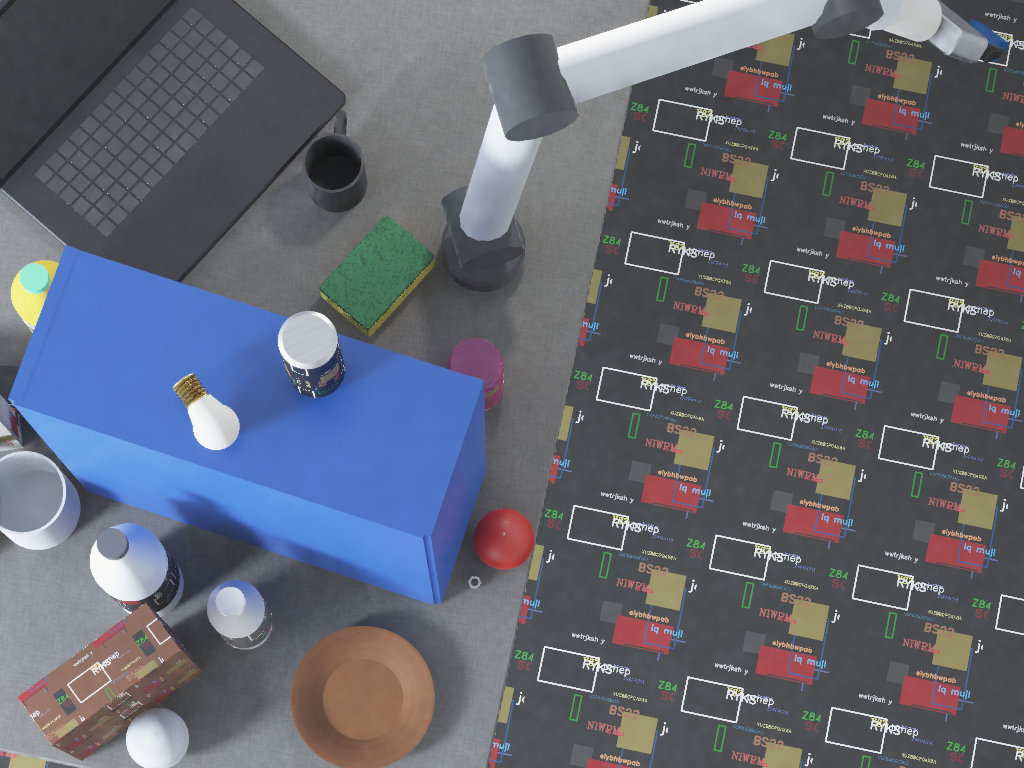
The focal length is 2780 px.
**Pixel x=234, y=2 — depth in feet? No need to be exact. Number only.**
10

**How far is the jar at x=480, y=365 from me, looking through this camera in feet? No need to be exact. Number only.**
10

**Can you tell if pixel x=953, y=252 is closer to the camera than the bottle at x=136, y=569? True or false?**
False.

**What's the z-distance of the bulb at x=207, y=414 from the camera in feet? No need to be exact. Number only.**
8

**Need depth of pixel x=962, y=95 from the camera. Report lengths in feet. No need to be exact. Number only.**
13

